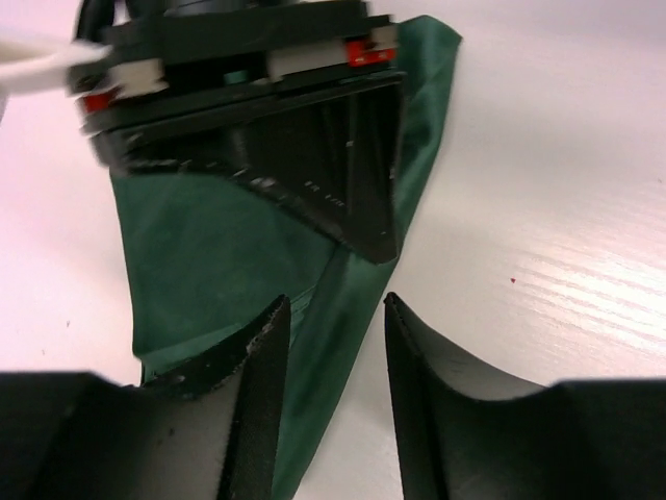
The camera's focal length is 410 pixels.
- measured depth of the spot at pixel <464, 89>: 21 cm
- the spot at pixel <220, 349> distance to camera: 10 cm
- the spot at pixel <511, 365> vs the spot at pixel <195, 123> closest: the spot at pixel <195, 123>
- spatial distance the spot at pixel <511, 365> to the spot at pixel <303, 208>: 11 cm
- distance from the spot at pixel <467, 259> to the spot at pixel <195, 123>: 14 cm
- the spot at pixel <303, 208> depth estimate: 15 cm
- depth reading for the spot at pixel <270, 434>: 11 cm
- the spot at pixel <467, 259> depth value: 19 cm
